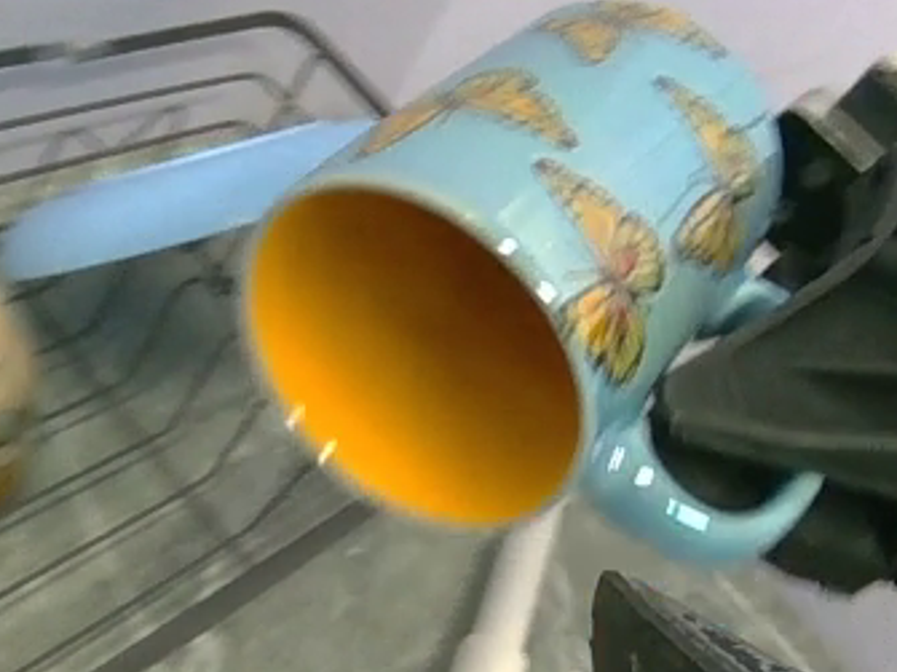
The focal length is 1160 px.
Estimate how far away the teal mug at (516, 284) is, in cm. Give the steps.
True span ≈ 9.9 cm
Opposite edges: (487, 53), (544, 507)
Span in pixels = √((544 − 487)² + (507 − 53)²) = 458 px
Distance from the camera = focal length × true span / span in pixels = 1160 × 9.9 / 458 = 25.1 cm
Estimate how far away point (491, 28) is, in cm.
75.3
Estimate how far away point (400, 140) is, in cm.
23.1
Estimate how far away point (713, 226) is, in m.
0.24
